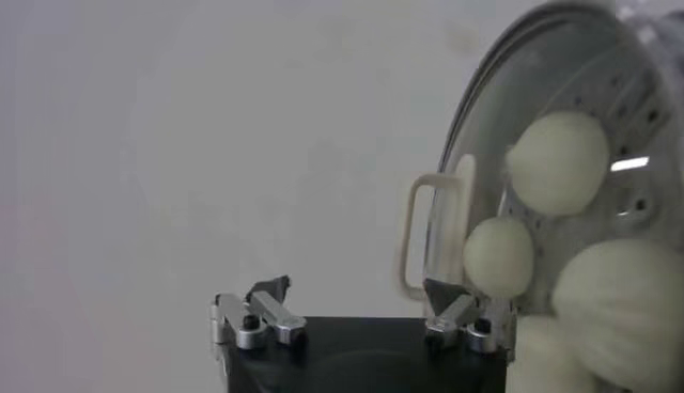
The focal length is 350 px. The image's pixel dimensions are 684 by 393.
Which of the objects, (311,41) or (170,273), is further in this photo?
(311,41)

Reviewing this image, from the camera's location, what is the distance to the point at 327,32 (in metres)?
0.58

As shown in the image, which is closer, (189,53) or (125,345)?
(125,345)

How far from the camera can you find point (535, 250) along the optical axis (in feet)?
0.94

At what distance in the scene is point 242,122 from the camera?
0.55 m

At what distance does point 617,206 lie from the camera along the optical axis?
0.23m

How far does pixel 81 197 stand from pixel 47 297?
152 mm

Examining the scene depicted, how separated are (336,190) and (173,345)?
0.33 m

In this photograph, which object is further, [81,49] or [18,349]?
[81,49]

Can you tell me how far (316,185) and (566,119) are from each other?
361 mm

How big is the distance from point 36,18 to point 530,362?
2.588 ft

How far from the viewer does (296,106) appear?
1.840ft

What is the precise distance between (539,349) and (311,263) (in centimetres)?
34.8

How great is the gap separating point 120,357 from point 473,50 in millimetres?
725

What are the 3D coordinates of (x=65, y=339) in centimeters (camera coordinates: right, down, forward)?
(-40.0, 20.3, 50.0)

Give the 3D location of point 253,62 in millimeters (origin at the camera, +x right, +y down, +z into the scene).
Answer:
(-146, -220, 568)

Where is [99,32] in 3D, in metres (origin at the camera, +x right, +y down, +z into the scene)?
(-0.389, -0.264, 0.554)

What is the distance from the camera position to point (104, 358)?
1.633ft

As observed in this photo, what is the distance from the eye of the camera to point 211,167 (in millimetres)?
542

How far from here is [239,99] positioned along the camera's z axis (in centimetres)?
55.8

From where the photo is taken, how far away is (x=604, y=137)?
0.780 ft
